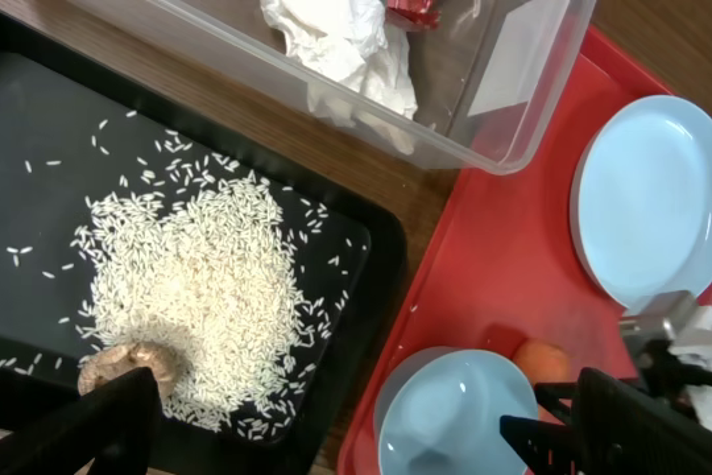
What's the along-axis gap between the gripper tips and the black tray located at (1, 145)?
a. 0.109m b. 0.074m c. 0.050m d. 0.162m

d

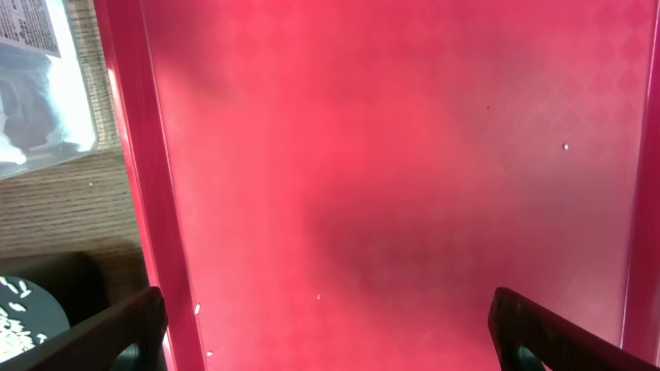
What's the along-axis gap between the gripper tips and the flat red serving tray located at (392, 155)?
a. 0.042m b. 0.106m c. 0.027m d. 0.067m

b

